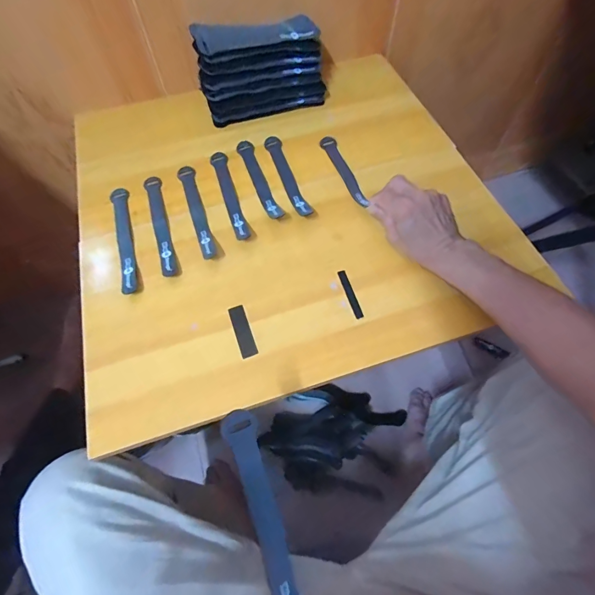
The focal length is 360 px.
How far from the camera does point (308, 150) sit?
1.940ft

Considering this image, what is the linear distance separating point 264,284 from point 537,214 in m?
1.146

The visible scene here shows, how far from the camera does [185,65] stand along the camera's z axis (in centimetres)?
62.3

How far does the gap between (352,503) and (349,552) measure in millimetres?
92

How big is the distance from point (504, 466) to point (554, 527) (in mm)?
70

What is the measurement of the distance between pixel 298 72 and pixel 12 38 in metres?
0.446

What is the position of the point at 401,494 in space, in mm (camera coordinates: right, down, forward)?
(220, 419, 761)

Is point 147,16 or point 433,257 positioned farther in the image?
point 147,16

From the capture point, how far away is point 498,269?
1.337ft

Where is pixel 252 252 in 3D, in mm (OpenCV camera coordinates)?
(-63, -62, 495)

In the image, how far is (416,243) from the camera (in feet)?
1.452

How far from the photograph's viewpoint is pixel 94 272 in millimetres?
480

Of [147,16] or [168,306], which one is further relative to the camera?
[147,16]

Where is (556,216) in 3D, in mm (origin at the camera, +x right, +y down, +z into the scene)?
(845, -264, 1172)

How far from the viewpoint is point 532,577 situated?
377mm

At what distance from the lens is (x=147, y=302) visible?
0.468 metres

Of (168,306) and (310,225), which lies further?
(310,225)

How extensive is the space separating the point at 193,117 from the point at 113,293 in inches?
14.07

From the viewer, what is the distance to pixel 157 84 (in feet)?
2.098

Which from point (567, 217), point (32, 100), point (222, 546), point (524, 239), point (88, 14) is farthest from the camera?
point (567, 217)

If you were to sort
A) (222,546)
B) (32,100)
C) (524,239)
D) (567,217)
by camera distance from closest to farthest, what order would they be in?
(222,546), (524,239), (32,100), (567,217)

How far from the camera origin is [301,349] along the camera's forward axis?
0.434 m

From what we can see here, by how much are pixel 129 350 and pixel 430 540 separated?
0.422m
